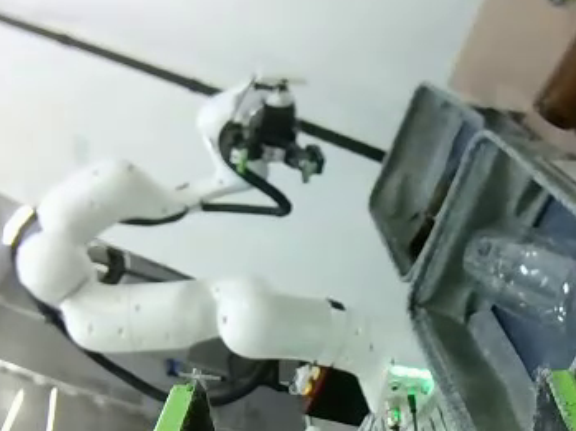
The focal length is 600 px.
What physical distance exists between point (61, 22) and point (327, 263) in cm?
105.2

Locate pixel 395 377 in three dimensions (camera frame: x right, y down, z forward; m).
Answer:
(0.185, 0.284, 1.015)

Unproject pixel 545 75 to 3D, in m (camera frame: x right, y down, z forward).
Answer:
(0.317, -0.176, 0.684)

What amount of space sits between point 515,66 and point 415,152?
22.0 centimetres

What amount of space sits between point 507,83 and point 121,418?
3934 millimetres

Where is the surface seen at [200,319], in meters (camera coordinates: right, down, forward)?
(-0.148, 0.172, 0.987)

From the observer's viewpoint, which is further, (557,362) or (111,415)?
(111,415)

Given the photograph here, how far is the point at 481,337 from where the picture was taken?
0.618 metres

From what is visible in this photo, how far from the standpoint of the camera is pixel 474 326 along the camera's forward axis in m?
0.640

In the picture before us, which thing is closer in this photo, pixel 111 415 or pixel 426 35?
pixel 426 35

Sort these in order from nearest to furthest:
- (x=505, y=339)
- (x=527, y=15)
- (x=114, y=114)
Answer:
(x=505, y=339), (x=527, y=15), (x=114, y=114)

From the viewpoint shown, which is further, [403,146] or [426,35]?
[426,35]

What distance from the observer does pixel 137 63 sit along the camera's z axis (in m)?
1.456

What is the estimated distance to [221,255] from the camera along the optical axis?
6.388ft

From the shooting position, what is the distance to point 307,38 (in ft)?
4.635

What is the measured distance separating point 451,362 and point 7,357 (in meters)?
4.177

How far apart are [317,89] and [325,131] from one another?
106mm

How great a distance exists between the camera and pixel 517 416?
50.9 centimetres

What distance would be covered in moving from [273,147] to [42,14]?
2.924ft

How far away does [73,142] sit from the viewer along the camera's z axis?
5.656ft

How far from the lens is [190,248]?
195.5 cm

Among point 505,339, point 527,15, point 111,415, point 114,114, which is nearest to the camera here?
point 505,339

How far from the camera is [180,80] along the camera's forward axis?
1459 mm
